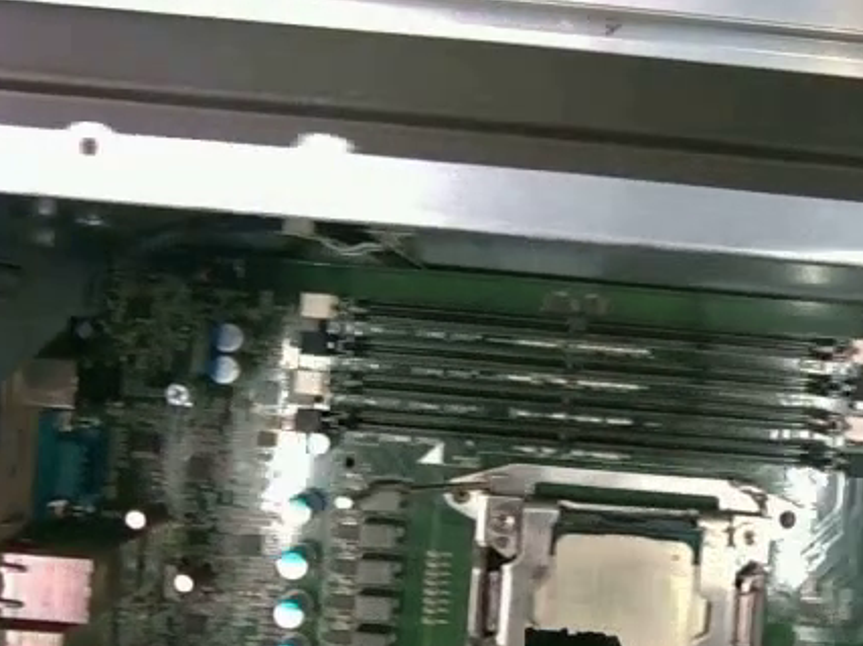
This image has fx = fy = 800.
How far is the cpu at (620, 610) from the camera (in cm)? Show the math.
Physical size: about 4.8 cm
Edge pixels: (535, 599), (700, 622)
Size in the image = sqrt((700 - 535)^2 + (622 - 599)^2) = 167 px
Distance = focal length * physical size / size in the image = 800 * 4.8 / 167 = 23.0 cm
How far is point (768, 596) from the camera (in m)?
0.235
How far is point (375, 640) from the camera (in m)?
0.229
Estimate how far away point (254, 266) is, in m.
0.231
